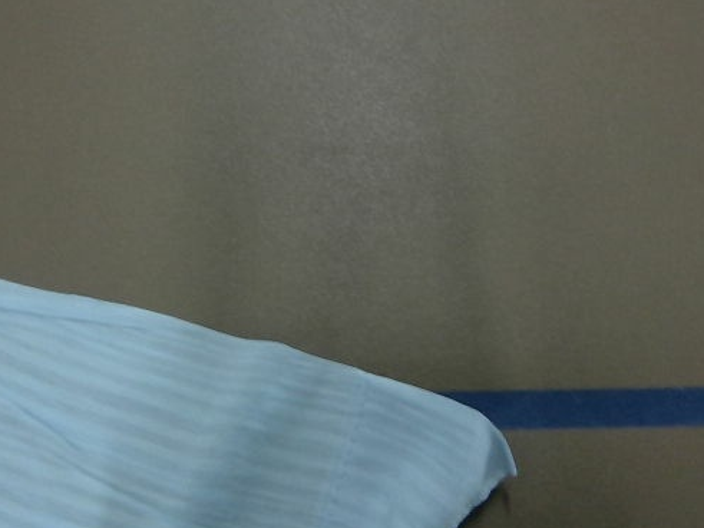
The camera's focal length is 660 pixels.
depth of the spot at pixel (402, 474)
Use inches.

Approx. 6.7in.

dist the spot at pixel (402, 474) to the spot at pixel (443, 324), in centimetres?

Approx. 4.2cm.

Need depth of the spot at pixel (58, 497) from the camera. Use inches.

Approx. 6.7in.

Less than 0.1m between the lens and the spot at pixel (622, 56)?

No.

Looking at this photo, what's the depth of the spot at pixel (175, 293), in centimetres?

Approx. 18.9cm.

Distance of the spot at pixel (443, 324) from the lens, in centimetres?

Approx. 18.6cm.

